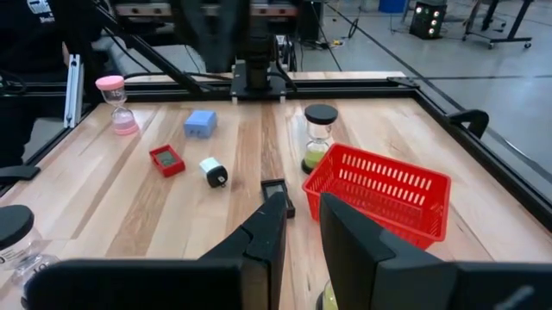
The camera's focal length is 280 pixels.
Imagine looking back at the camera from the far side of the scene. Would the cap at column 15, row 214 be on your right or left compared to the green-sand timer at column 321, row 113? Right.
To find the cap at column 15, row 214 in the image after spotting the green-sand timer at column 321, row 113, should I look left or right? Left.
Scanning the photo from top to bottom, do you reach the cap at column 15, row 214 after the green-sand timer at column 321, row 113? Yes.
